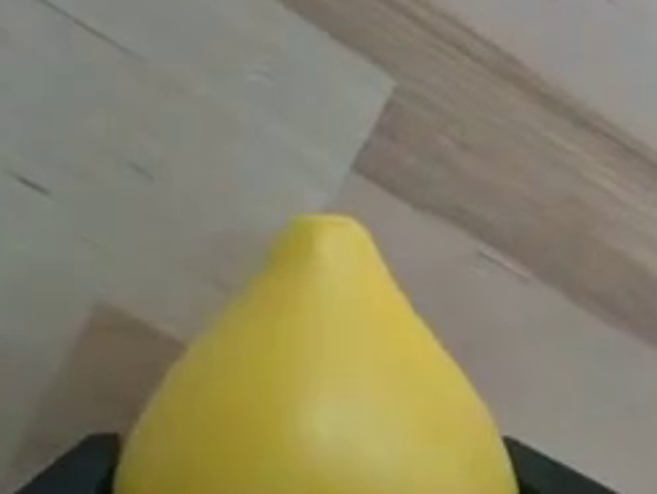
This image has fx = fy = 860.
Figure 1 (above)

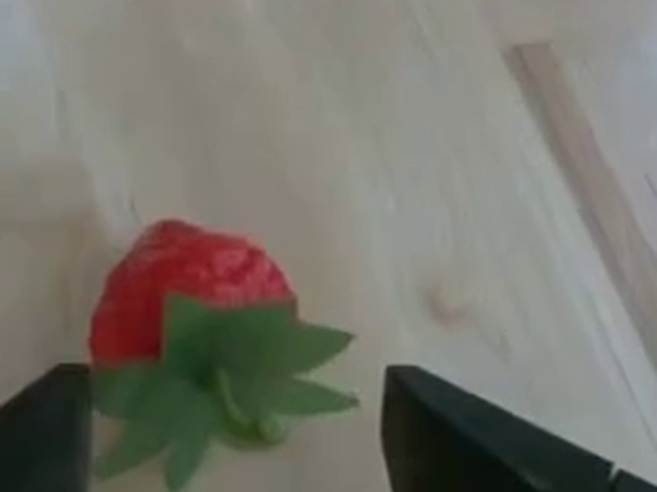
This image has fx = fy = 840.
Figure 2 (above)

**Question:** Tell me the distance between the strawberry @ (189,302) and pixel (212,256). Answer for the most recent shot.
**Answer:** 0.9 cm

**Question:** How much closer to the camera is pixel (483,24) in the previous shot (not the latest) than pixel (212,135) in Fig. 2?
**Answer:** 3.6 cm

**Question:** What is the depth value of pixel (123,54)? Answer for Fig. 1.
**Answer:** 10.6 cm

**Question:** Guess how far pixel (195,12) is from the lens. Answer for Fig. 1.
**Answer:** 10.9 cm

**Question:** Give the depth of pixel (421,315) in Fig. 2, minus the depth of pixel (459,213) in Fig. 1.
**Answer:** 3.4 cm

